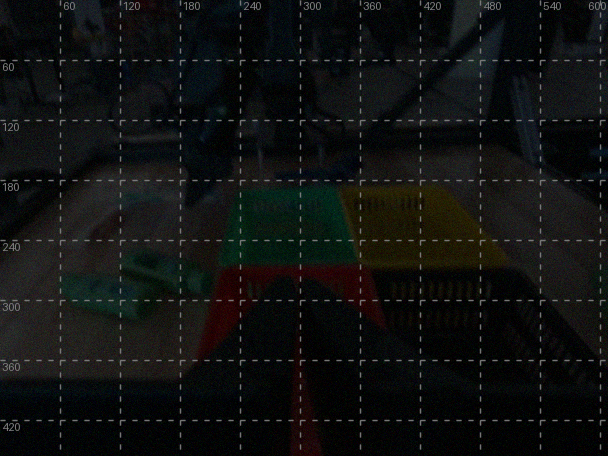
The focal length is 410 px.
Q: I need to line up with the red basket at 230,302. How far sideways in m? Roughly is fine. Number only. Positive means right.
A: -0.03
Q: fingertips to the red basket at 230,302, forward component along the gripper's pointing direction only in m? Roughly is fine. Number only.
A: 0.18
